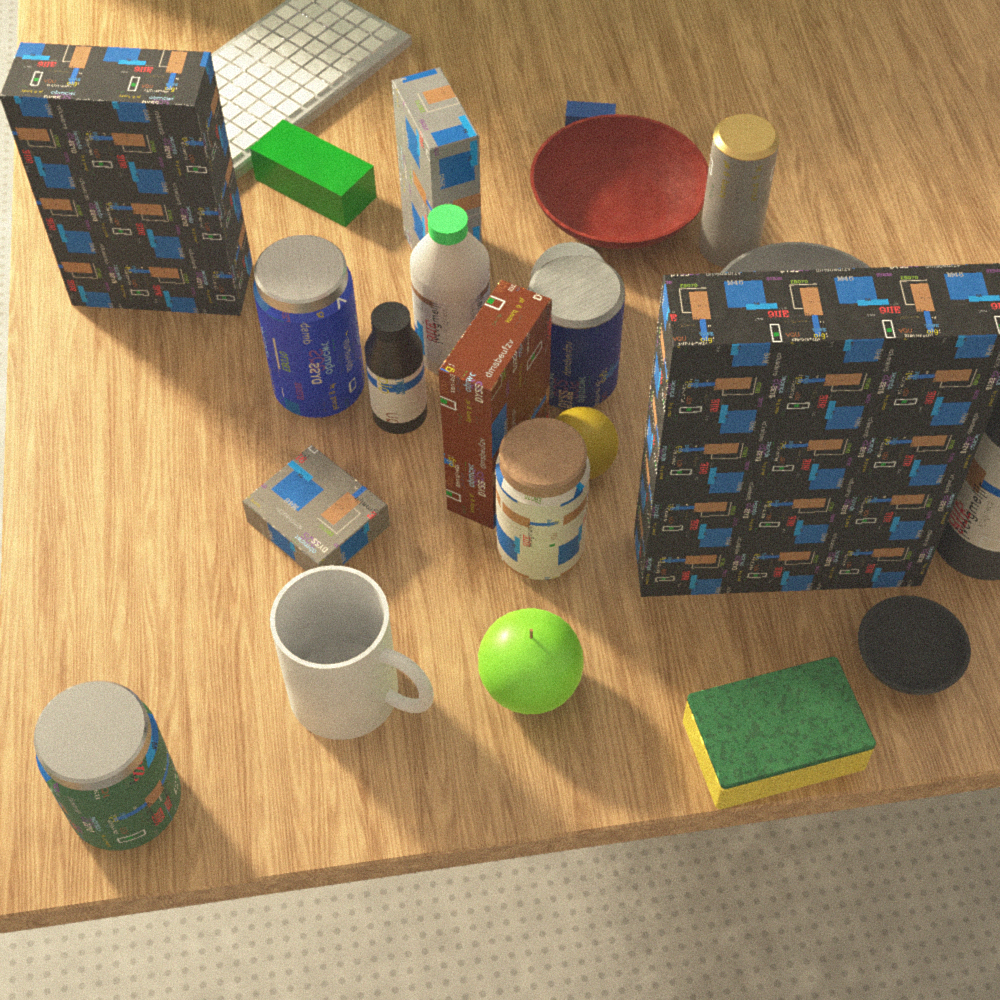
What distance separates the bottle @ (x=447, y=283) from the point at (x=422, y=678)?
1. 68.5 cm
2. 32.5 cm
2. 32.5 cm
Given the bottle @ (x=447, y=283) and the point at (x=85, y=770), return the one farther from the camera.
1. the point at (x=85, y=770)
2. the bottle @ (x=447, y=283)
2. the bottle @ (x=447, y=283)
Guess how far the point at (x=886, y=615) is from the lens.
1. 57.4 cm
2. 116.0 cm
2. 116.0 cm
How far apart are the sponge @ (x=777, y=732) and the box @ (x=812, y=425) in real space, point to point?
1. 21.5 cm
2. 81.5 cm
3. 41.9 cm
1. 21.5 cm
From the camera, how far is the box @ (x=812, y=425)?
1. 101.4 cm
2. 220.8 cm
1. 101.4 cm
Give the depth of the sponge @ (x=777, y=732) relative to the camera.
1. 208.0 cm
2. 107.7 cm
2. 107.7 cm
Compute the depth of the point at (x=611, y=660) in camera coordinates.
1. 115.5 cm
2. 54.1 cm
1. 115.5 cm
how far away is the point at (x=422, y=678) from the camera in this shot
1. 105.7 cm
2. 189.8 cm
1. 105.7 cm
